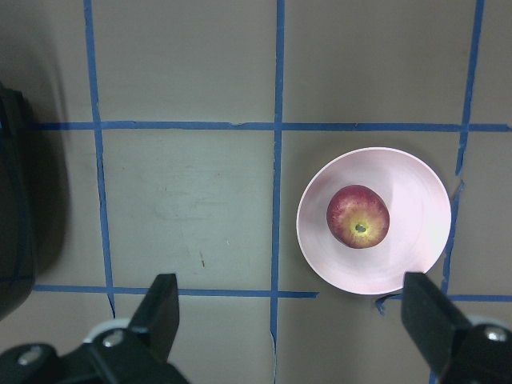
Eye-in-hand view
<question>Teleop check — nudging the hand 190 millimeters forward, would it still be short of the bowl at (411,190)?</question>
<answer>yes</answer>
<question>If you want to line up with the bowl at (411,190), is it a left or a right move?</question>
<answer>Hmm, right.</answer>
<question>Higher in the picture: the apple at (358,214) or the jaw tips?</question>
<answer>In the picture, the apple at (358,214) appears higher than the jaw tips.</answer>
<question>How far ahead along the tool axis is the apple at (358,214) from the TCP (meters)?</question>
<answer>0.272 meters ahead.</answer>
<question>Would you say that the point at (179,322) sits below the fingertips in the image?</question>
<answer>Yes.</answer>
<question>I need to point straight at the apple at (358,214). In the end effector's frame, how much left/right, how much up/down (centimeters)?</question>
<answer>It's 9.3 centimeters to the right and 4.5 centimeters down.</answer>
